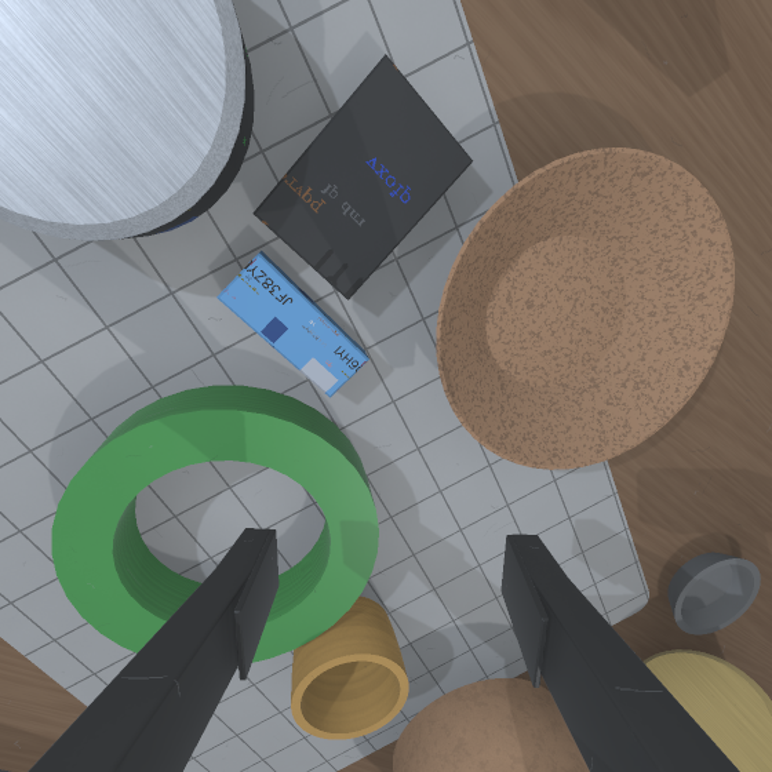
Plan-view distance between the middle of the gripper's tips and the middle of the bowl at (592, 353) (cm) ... 9.7cm
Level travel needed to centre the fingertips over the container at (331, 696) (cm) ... 9.7cm
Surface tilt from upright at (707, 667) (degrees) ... 0°
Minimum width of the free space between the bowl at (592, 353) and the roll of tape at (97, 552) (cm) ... 4.1cm
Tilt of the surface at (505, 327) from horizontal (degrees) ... 0°
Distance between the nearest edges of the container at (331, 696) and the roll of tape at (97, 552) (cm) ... 0.5cm
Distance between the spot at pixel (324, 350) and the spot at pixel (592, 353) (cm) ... 11.0cm
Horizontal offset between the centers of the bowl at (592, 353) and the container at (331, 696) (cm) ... 17.8cm
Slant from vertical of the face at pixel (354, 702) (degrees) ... 2°
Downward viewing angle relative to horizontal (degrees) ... 67°
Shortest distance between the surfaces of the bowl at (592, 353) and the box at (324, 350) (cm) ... 2.6cm
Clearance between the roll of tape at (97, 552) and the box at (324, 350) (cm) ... 1.1cm
